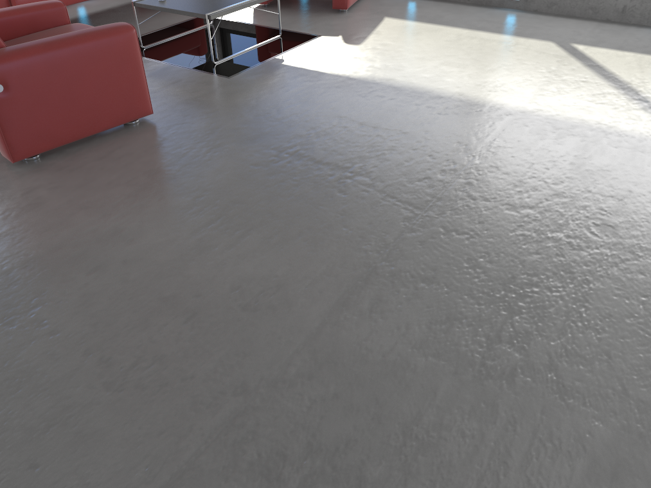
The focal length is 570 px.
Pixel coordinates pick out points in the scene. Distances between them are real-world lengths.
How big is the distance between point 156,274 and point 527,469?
1.78 meters

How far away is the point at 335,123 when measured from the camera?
404cm

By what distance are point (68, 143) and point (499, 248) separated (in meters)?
2.80

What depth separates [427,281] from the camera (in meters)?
2.62

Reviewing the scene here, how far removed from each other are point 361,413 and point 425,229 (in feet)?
3.98

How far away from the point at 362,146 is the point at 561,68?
2288 millimetres

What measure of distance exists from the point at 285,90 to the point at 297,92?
11 centimetres

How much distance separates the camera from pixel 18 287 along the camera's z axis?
103 inches

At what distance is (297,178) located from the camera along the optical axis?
341 cm

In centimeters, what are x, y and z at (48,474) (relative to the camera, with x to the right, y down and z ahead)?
(-90, 75, 185)

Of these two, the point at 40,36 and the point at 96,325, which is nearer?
the point at 96,325

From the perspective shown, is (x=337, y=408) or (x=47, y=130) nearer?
(x=337, y=408)

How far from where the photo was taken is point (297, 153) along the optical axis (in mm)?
3679

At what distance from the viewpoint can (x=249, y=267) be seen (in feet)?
8.93

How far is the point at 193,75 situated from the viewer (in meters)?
4.89

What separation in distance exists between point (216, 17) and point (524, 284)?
366 centimetres

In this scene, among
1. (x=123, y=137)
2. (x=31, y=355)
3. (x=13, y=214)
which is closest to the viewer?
(x=31, y=355)

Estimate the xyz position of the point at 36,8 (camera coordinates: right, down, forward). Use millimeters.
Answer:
(-2126, -1740, 4205)

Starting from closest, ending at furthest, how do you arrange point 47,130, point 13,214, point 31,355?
point 31,355 → point 13,214 → point 47,130

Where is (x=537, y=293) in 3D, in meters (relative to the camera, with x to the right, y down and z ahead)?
(0.94, 0.22, 2.53)

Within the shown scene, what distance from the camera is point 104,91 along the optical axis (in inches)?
149

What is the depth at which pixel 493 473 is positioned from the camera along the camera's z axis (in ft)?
6.01

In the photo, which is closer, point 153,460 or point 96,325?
point 153,460
